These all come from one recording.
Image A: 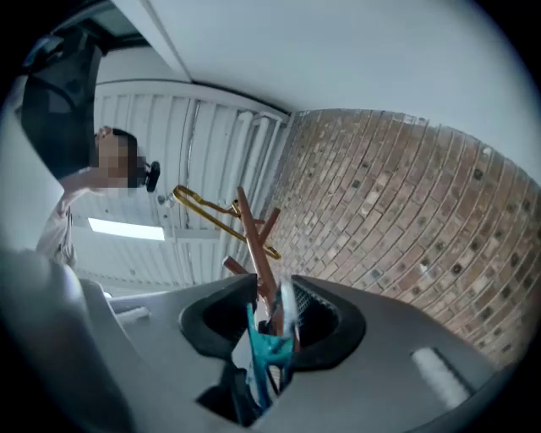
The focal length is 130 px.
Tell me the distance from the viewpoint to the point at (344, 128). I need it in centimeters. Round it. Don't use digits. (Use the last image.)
sixty-one centimetres

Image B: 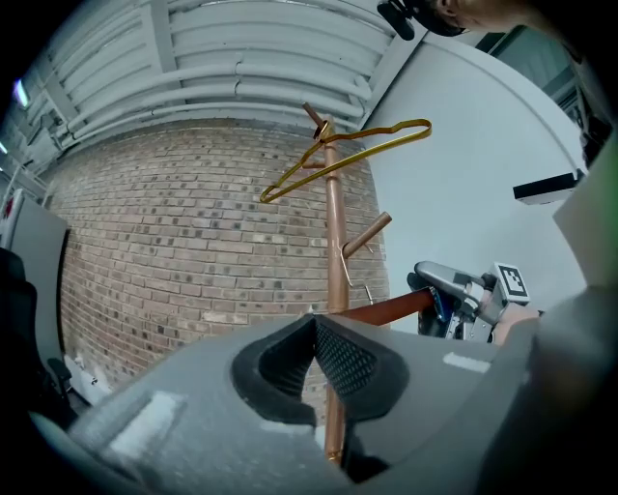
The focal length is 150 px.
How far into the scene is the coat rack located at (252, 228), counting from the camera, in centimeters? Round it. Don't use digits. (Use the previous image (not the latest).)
thirty-one centimetres

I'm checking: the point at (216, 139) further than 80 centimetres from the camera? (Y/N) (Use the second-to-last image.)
Y

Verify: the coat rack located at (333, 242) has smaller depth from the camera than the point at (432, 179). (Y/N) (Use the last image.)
Y

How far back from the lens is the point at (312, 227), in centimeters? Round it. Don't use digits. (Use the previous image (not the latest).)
eighty-one centimetres

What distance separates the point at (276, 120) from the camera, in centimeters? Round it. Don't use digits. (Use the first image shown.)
one hundred centimetres

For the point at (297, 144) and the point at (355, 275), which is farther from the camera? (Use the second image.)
the point at (297, 144)

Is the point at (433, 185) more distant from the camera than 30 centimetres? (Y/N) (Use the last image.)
Y

